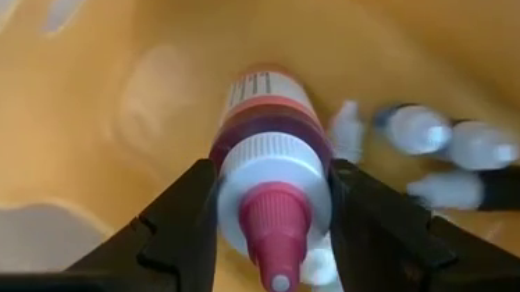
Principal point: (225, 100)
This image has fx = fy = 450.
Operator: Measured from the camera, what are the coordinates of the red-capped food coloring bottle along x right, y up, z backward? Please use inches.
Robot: (0.3, -0.5, -3.9)
